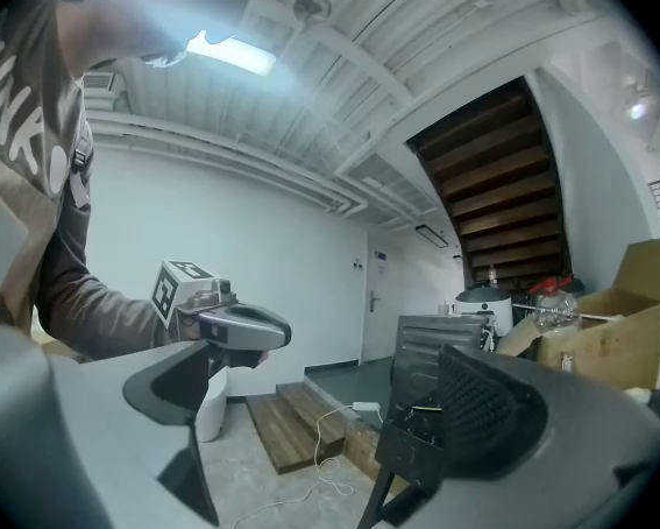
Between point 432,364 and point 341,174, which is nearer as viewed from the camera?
point 432,364

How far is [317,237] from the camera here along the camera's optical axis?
2.39 m

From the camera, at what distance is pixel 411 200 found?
2.75 m

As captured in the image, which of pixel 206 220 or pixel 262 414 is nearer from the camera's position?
pixel 262 414

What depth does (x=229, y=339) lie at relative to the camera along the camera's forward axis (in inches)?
6.47

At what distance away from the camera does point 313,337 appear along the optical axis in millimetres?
2155

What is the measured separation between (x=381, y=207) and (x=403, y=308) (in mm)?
1994

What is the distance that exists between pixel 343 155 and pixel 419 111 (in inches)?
38.05

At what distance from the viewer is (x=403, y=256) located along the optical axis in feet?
11.82

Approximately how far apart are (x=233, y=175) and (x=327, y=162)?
3.867 feet

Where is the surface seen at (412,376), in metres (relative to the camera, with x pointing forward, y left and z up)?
(0.937, -0.517, -0.688)

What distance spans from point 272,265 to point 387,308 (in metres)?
2.17

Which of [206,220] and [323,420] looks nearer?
[323,420]

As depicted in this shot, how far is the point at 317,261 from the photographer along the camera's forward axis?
7.658 ft

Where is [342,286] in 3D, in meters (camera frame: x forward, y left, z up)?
(2.538, -0.187, -0.313)

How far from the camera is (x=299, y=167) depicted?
1.76 m

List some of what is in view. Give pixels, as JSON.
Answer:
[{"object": "black table leg", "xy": [374, 503]}]

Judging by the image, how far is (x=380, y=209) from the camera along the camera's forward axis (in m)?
3.00
